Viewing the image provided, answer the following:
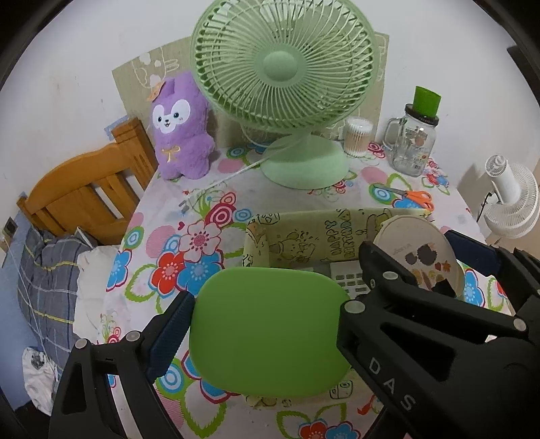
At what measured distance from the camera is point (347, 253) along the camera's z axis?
0.227 metres

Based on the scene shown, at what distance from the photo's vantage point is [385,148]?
1.295 ft

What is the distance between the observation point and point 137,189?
529 millimetres

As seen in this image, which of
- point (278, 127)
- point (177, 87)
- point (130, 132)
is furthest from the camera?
point (130, 132)

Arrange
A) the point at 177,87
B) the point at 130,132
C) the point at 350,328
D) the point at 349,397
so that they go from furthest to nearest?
the point at 130,132 > the point at 177,87 > the point at 349,397 > the point at 350,328

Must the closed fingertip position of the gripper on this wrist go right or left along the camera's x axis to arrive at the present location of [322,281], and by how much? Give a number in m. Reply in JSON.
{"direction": "right", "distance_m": 0.028}

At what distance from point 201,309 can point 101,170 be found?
58.9 centimetres

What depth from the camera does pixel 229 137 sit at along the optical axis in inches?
17.30

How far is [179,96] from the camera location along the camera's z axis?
11.61 inches

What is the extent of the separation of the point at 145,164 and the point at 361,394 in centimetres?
57.1

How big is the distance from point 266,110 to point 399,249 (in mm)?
201

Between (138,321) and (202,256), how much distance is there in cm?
13.8

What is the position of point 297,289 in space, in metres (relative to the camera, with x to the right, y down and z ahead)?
(0.014, 0.029, 0.110)

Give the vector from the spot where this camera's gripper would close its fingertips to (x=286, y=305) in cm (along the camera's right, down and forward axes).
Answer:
(0.8, 0.2, -2.5)

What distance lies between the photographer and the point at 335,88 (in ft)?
0.569

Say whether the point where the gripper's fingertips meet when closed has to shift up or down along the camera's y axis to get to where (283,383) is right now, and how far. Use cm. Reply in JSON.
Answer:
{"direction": "down", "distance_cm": 4.1}

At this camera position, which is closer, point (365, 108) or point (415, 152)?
point (415, 152)

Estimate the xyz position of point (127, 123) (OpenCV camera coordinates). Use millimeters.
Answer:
(-323, -252, 327)

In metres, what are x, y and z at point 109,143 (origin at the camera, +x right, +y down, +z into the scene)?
(-0.437, -0.250, 0.384)

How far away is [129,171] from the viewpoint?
1.542 feet

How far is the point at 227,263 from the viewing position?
0.276m

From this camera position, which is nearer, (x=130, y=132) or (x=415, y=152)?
(x=415, y=152)

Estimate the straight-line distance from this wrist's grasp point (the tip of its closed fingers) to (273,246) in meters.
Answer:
0.090

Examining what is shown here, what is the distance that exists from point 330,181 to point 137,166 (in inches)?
18.10

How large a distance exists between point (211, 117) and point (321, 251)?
0.378 meters

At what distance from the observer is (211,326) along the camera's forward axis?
100mm

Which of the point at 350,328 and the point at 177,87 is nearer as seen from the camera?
the point at 350,328
